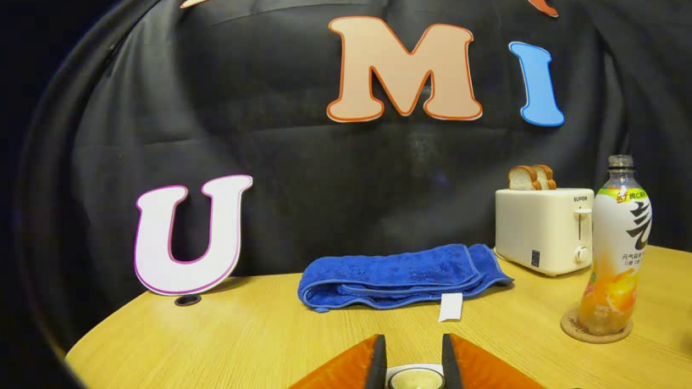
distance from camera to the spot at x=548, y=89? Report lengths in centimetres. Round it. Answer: About 57 centimetres.
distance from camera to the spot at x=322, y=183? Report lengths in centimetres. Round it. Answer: About 62 centimetres.
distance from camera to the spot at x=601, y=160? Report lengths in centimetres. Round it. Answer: About 54 centimetres.
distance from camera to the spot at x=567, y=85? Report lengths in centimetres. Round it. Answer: About 56 centimetres.
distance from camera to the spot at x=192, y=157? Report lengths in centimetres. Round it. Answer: About 61 centimetres.
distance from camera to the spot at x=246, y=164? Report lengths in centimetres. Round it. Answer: About 62 centimetres.
